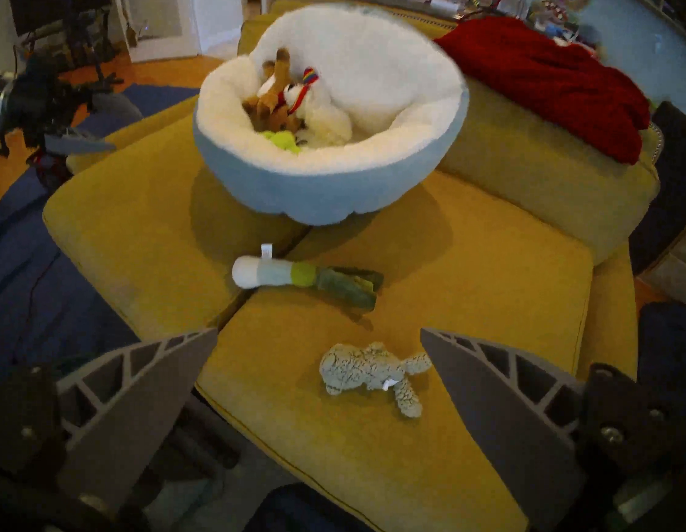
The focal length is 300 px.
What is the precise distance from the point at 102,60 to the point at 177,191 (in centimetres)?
405.4

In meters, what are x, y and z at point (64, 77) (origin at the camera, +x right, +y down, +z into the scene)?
(-3.321, -2.248, 2.575)

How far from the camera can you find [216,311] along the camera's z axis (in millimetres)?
494

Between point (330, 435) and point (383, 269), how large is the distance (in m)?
0.277

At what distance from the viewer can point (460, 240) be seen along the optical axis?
0.587 meters

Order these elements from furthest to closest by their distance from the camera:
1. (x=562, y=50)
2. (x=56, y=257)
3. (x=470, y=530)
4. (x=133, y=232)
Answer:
(x=56, y=257), (x=562, y=50), (x=133, y=232), (x=470, y=530)

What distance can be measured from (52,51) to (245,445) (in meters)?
5.017

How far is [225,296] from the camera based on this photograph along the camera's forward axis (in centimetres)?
50.4

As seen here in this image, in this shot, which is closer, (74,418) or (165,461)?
(74,418)

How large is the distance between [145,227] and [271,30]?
0.485 m

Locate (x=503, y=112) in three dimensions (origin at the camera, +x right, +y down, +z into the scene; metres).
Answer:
(0.380, -0.355, 0.649)

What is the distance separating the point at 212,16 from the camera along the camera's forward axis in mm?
2744

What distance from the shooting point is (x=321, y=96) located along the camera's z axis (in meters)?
0.549

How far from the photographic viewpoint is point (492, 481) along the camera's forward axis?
366 mm

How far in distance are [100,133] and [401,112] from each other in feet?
7.934

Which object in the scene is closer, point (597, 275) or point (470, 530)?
point (470, 530)

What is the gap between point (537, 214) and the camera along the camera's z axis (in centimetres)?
68.8

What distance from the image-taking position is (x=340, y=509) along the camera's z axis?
0.755 meters

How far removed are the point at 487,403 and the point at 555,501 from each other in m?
0.030

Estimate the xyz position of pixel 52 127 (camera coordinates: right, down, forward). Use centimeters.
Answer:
(-33.4, -15.8, 25.8)

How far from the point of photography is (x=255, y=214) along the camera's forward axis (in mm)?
590

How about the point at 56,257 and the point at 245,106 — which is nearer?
the point at 245,106

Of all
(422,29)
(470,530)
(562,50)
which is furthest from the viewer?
(422,29)
